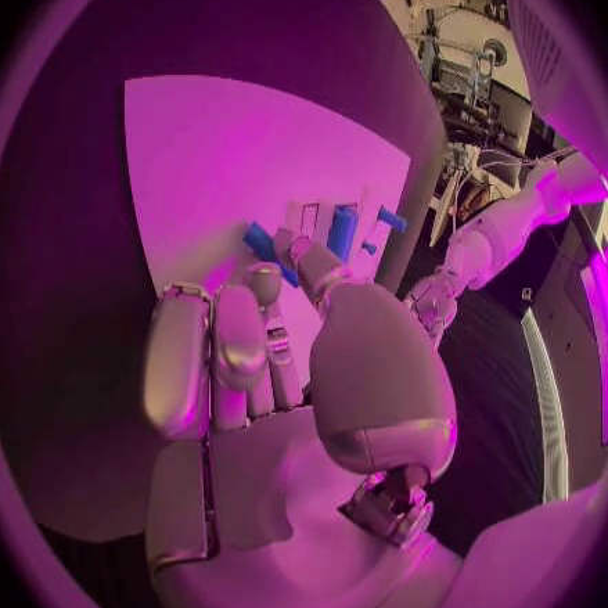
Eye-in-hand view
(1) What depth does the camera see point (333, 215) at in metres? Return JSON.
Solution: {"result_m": 0.168}
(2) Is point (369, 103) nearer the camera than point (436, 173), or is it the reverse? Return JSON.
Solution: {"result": "point (369, 103)"}
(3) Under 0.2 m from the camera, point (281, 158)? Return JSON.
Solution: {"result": true}
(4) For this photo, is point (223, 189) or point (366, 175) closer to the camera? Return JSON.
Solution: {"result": "point (223, 189)"}
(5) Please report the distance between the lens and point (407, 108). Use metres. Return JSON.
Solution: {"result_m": 0.202}
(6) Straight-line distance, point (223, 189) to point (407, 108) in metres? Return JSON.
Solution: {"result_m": 0.299}
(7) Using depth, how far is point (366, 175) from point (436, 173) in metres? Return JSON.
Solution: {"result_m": 0.530}
